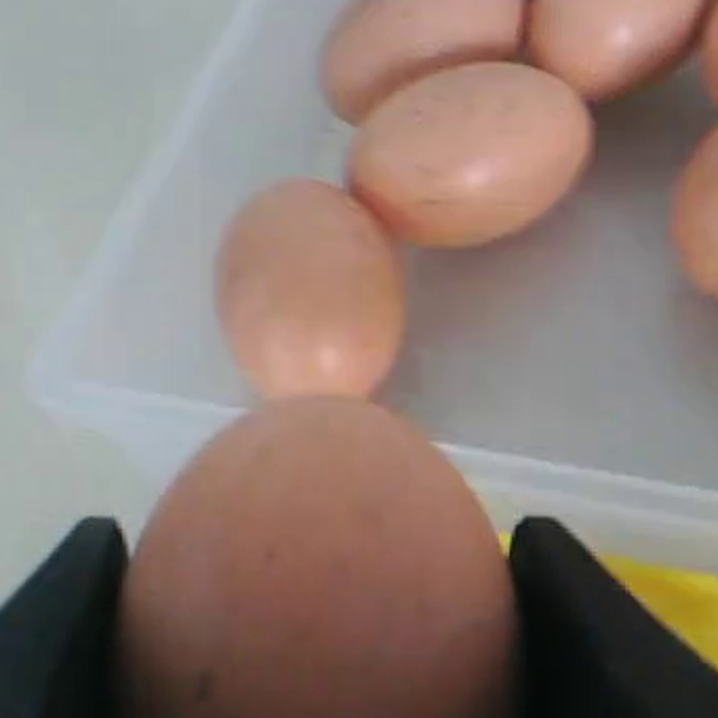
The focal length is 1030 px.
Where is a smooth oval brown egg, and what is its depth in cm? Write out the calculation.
Location: (308, 264)
Edge pixels: (218, 290), (403, 285)
Size in pixels = sqrt((403 - 218)^2 + (290 - 285)^2) = 185 px
Physical size: about 4.1 cm
Depth = focal length * physical size / size in pixels = 1030 * 4.1 / 185 = 22.8 cm
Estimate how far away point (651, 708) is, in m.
0.080
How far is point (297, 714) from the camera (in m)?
0.083
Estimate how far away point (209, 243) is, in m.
0.245
